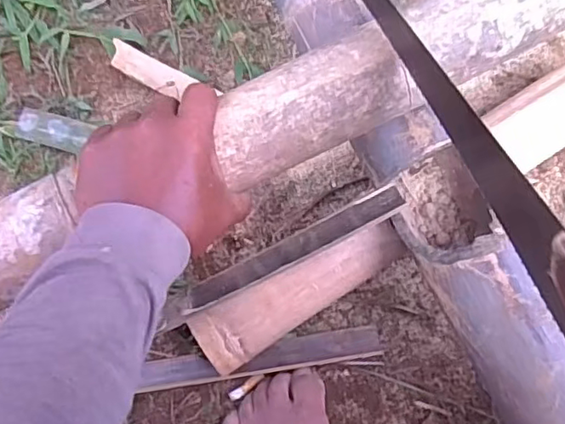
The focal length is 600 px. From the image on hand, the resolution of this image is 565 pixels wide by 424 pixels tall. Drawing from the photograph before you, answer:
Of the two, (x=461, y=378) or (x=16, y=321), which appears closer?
(x=16, y=321)

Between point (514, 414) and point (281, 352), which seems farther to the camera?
point (281, 352)

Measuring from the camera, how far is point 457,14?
1.405 ft

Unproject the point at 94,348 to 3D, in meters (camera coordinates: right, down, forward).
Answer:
(-0.092, 0.067, 0.297)

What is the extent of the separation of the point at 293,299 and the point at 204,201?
18.2cm

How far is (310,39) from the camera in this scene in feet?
1.747

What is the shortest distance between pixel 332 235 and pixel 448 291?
0.106m

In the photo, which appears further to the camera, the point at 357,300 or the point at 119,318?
the point at 357,300

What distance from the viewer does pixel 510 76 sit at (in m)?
0.677

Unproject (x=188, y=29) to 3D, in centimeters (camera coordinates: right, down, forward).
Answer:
(-10.8, -21.0, 69.2)

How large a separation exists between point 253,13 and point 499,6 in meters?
0.342

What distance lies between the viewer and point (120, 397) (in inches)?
11.78

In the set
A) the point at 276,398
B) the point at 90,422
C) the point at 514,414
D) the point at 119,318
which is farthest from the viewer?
the point at 276,398

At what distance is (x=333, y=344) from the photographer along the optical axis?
602 mm

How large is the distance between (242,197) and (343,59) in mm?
124

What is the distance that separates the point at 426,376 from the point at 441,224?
15.8 centimetres

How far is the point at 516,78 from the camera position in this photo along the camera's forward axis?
676 mm

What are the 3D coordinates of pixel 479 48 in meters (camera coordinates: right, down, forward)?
(0.143, -0.119, 0.435)

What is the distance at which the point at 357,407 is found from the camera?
0.589 meters

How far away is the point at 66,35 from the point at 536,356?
59.1 centimetres

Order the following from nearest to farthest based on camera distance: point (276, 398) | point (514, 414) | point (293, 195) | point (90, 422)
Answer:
point (90, 422) → point (514, 414) → point (276, 398) → point (293, 195)

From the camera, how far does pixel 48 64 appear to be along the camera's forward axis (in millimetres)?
683

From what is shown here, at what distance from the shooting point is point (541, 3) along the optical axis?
0.434 m
